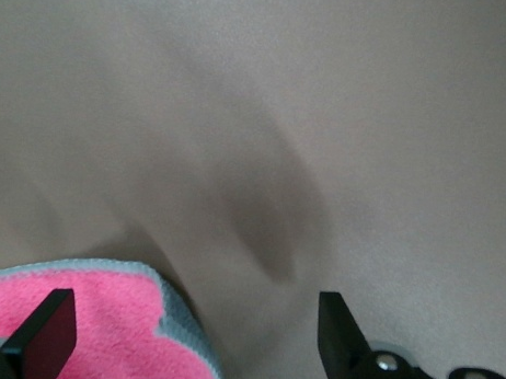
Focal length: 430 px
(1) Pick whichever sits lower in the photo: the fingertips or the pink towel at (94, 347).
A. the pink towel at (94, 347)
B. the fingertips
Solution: A. the pink towel at (94, 347)
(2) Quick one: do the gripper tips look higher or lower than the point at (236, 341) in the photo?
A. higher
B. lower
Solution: A. higher
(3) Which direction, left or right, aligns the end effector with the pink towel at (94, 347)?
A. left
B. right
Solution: A. left
